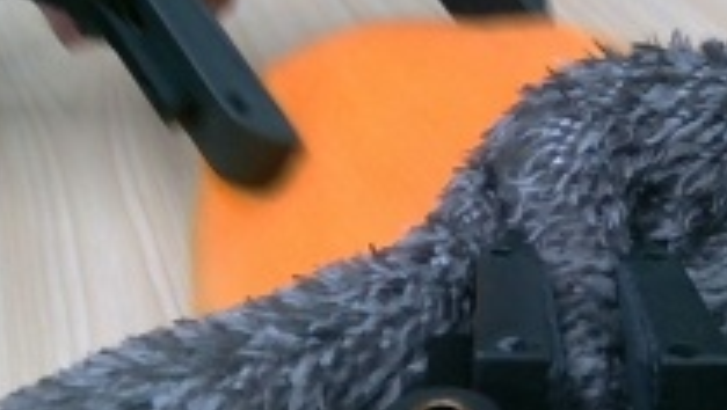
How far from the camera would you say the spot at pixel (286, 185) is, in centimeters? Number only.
13.6
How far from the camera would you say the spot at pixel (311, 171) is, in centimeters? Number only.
13.2
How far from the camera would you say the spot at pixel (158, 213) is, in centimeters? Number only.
27.0
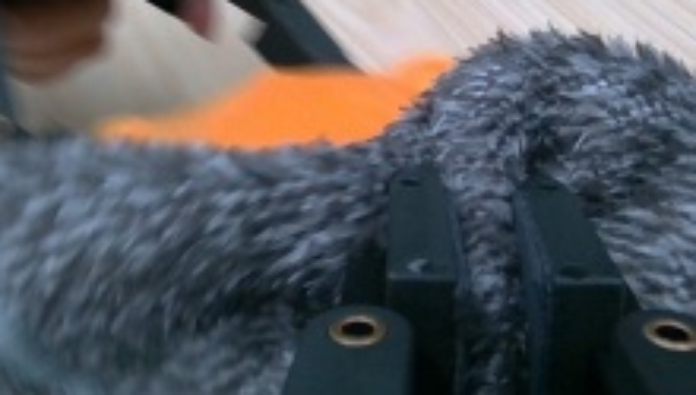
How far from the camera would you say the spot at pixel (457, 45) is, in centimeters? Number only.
30.6
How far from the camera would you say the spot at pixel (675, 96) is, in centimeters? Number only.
9.5
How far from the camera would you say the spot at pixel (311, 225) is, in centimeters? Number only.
9.0
